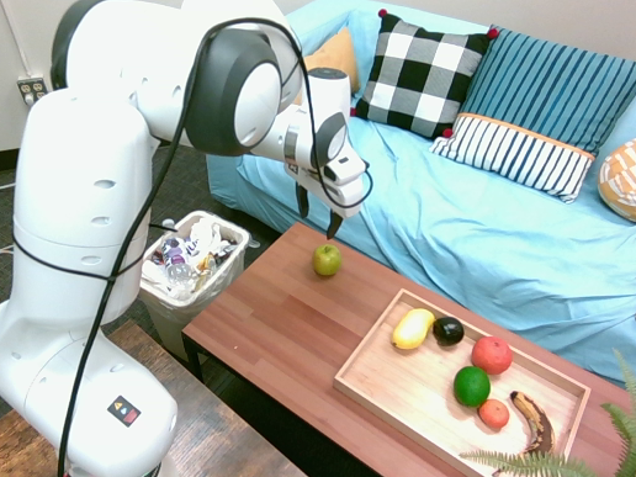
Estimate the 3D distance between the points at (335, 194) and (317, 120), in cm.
19.1
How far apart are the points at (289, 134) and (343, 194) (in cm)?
17.5
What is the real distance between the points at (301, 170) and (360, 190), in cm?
14.6
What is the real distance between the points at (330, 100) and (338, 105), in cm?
2.1
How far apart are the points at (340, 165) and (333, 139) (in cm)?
10.0
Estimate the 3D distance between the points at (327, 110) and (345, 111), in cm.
6.6
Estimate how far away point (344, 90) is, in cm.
80.7
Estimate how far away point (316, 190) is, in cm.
97.6
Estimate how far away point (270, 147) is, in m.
0.806
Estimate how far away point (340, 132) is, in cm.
79.9
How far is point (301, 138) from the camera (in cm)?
77.2
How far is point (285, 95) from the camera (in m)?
0.574
